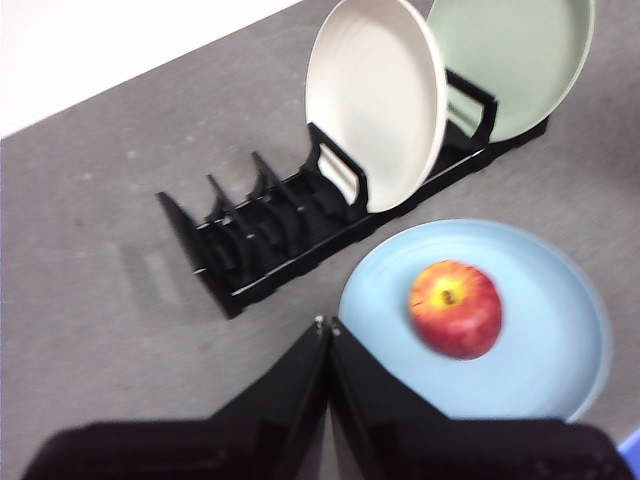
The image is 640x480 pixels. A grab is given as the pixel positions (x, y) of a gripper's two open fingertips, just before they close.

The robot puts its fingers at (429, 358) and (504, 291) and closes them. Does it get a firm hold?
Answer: Yes

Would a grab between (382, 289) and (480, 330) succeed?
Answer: No

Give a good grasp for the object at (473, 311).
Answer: [[399, 307], [511, 321]]

